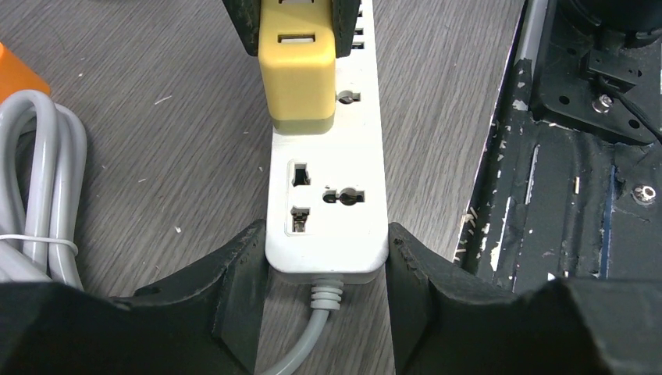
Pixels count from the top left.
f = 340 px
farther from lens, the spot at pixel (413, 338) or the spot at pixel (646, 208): The spot at pixel (646, 208)
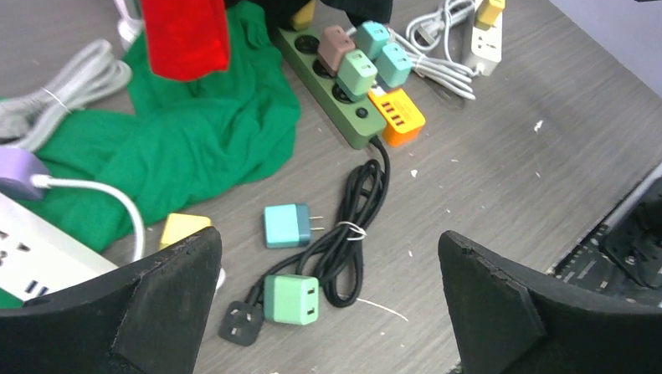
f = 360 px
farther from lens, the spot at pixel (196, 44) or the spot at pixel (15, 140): The spot at pixel (15, 140)
